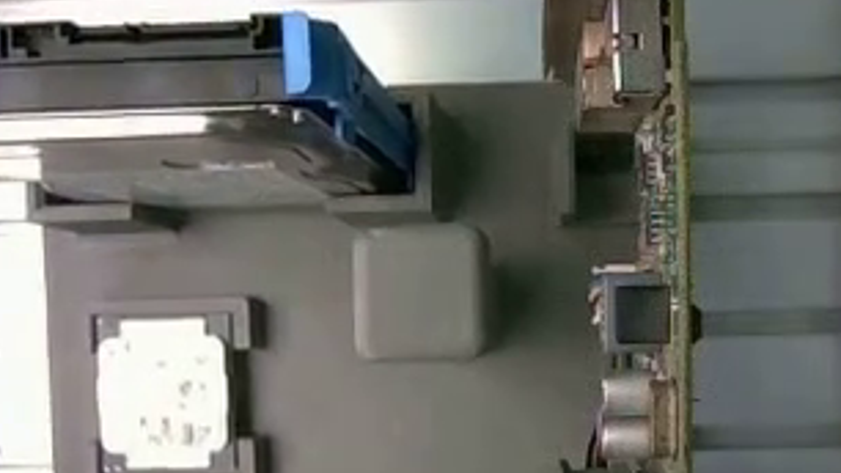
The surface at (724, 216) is 0.0 cm above the table.
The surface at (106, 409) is 2.3 cm above the table.
